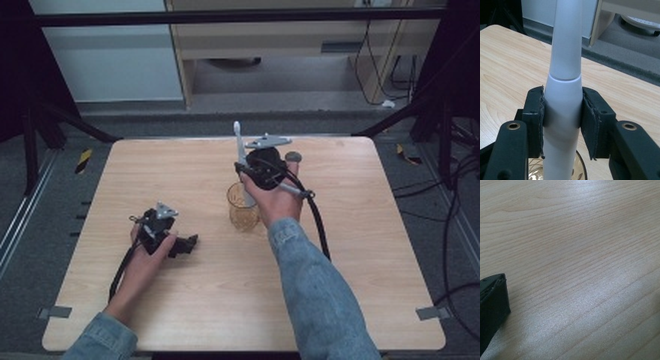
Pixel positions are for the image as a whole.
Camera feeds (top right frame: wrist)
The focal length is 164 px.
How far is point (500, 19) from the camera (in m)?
1.361
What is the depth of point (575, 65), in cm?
8.0
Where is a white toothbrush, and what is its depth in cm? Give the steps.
Location: (562, 75)
Opposite edges: (545, 89), (582, 90)
Span in pixels = √((582 − 545)² + (90 − 89)²) = 37 px
True span ≈ 2.0 cm
Depth = focal length × true span ÷ span in pixels = 164 × 2.0 ÷ 37 = 8.9 cm
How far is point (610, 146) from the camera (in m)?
0.076
